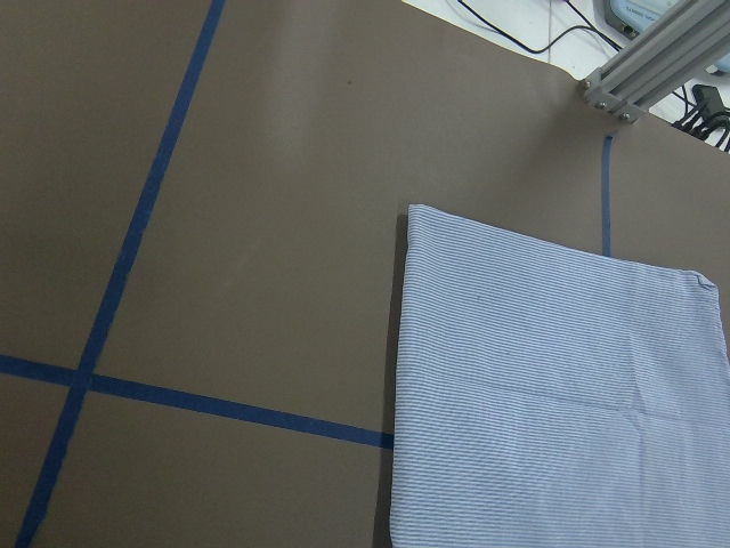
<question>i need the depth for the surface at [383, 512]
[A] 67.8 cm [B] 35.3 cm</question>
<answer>B</answer>
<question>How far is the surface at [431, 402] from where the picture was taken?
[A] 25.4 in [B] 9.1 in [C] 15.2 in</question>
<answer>C</answer>
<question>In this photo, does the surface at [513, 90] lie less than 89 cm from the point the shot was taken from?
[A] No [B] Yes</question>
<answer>B</answer>
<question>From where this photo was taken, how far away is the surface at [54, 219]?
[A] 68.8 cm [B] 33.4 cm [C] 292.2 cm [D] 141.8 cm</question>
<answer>B</answer>
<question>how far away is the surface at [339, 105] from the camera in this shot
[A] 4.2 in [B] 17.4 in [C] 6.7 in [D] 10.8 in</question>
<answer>B</answer>
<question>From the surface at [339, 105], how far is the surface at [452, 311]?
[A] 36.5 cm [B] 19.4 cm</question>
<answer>B</answer>
